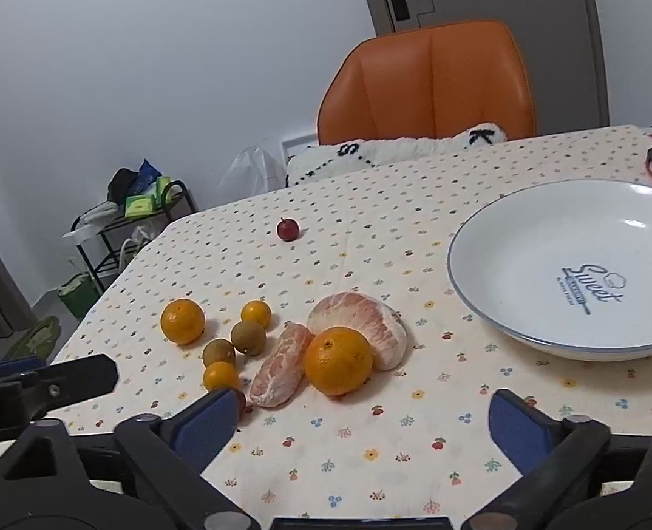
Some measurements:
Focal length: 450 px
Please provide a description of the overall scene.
A table covered with a patterned cloth holds a group of fruits, including orange citrus fruits, peeled citrus pieces and small brown round fruits, with a large white dish to the right. Dark gripper parts are visible along the lower edge of the image. Behind the table are an orange-brown chair, a pale wall, a grey door and a small black rack holding assorted items.

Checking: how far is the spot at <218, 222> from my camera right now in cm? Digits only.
61.6

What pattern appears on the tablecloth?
Small multicoloured floral motifs

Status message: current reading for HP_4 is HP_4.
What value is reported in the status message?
The status message reports the value HP_4.

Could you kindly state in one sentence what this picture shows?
The picture shows assorted fruits and a large white dish on a cloth-covered table, viewed from above a dark robotic gripper.

